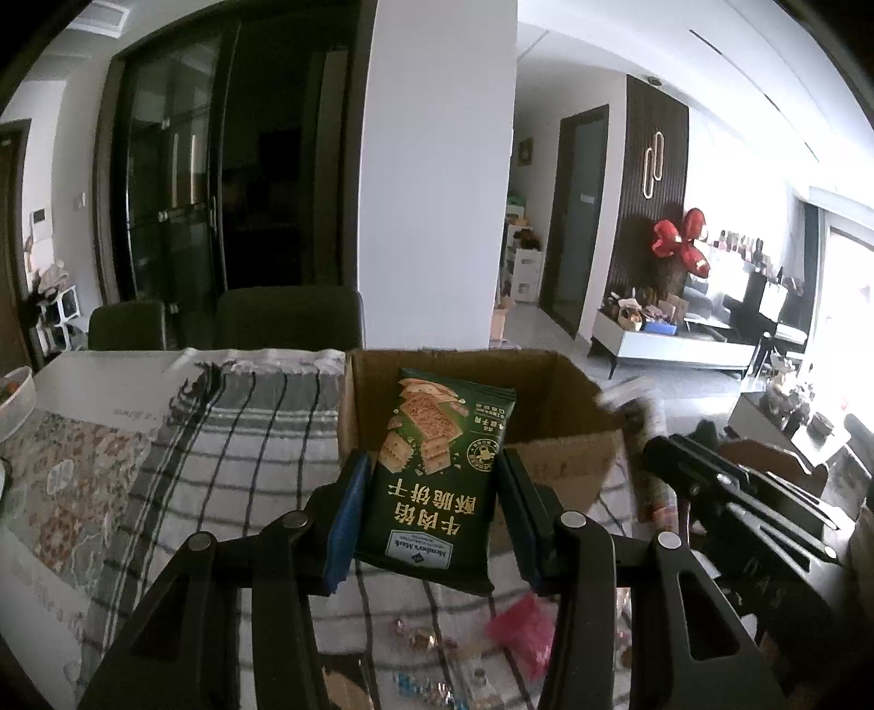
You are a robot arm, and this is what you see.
[request] Does the green packet measure over 1.8 cm across?
[reply] yes
[request] in the image, relative to the cardboard box @ x=566, y=439, is the green packet left or right?
[reply] left
[request] Is the cardboard box @ x=566, y=439 supposed to come closer to the camera or go farther from the camera to get to the green packet?
[reply] closer
